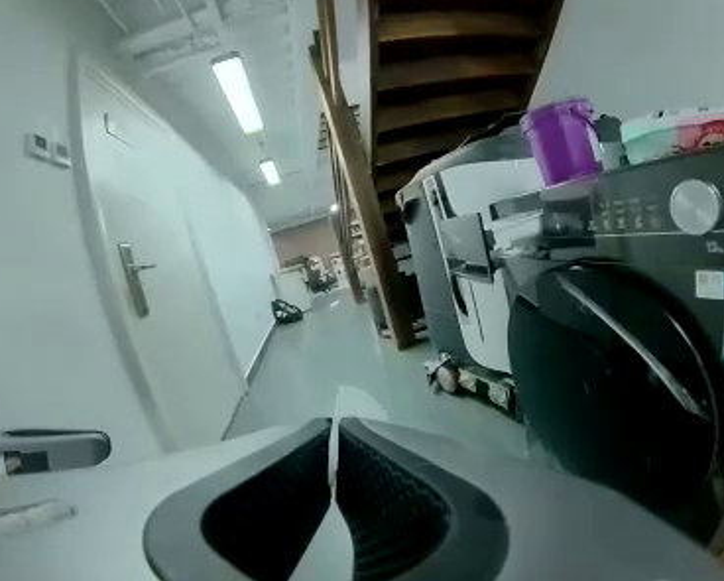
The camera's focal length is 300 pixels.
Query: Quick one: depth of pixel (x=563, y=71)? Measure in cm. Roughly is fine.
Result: Estimated at 142 cm.
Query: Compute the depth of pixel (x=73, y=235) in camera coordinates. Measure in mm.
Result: Roughly 795 mm from the viewpoint.
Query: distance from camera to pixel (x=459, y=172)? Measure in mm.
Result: I'd estimate 974 mm.
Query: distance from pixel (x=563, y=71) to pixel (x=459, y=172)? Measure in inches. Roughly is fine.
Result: Estimated: 55 in.
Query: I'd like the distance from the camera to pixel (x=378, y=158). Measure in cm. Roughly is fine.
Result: About 193 cm from the camera.
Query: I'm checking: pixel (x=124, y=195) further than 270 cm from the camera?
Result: No
